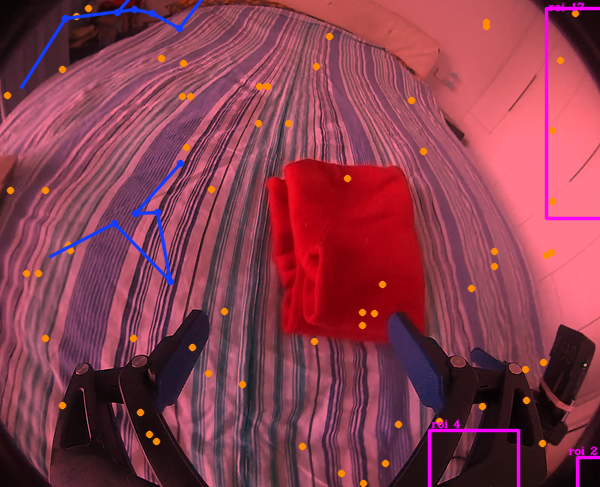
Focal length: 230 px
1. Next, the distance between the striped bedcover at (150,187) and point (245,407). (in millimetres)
~245 mm
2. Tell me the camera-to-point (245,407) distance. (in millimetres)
~158 mm
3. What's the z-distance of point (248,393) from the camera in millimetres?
~164 mm
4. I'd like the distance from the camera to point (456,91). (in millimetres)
~1302 mm
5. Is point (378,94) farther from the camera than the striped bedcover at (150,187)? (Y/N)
Y
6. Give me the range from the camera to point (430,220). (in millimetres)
~384 mm
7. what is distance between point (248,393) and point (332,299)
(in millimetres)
~115 mm
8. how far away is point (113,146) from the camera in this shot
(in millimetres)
~225 mm
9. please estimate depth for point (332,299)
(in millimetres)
~215 mm
